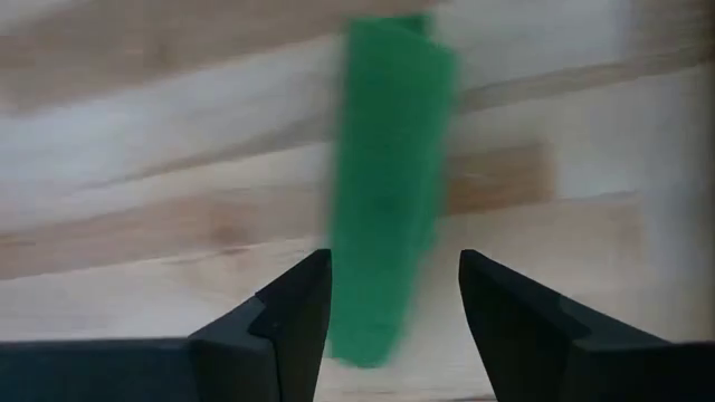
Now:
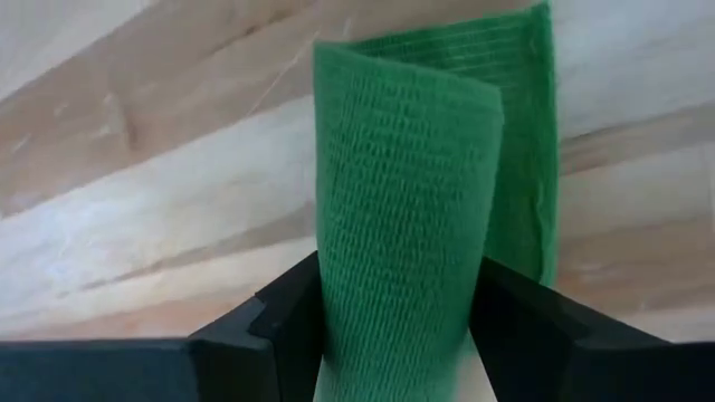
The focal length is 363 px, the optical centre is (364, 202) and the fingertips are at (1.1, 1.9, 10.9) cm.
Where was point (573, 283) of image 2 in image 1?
[465, 185]
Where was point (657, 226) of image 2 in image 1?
[515, 149]
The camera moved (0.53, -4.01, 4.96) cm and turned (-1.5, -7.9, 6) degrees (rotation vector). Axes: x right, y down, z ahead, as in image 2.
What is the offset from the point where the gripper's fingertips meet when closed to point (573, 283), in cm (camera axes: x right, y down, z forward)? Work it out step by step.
Match in image 1: (465, 185)
Lens distortion: small
Corrected for the turn = (465, 185) rotated by (1.5, 7.9, -6) degrees = (519, 161)
Shift in y = 161 - 283 = -122 px
Pixels from centre = 161 - 202 = -41 px
Depth = (focal length * move down - pixels from centre * move ahead) / shift = (363 * (-4.01) - (-41) * 4.96) / (-122) = (-1455.63 - (-203.36)) / (-122) = -1252.27 / (-122) = 10.3 cm
Right of the camera = (x - centre x) * depth / focal length = (573 - 364) * 10.3 / 363 = 5.9 cm
Down from the camera = (y - centre y) * depth / focal length = (283 - 202) * 10.3 / 363 = 2.3 cm
Offset = (right, down, depth) - fingertips = (5.9, 2.3, 10.3) - (1.1, 1.9, 10.9) = (4.8, 0.4, -0.6) cm
Between the fingers? maybe
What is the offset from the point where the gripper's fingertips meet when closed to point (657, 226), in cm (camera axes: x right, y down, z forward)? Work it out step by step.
Match in image 1: (515, 149)
Lens distortion: small
Corrected for the turn = (515, 149) rotated by (1.5, 7.9, -6) degrees = (571, 116)
Shift in y = 116 - 226 = -110 px
Pixels from centre = 116 - 202 = -86 px
Depth = (focal length * move down - pixels from centre * move ahead) / shift = (363 * (-4.01) - (-86) * 4.96) / (-110) = (-1455.63 - (-426.56)) / (-110) = -1029.07 / (-110) = 9.4 cm
Right of the camera = (x - centre x) * depth / focal length = (657 - 364) * 9.4 / 363 = 7.6 cm
Down from the camera = (y - centre y) * depth / focal length = (226 - 202) * 9.4 / 363 = 0.6 cm
Offset = (right, down, depth) - fingertips = (7.6, 0.6, 9.4) - (1.1, 1.9, 10.9) = (6.5, -1.3, -1.5) cm
Between the fingers? no
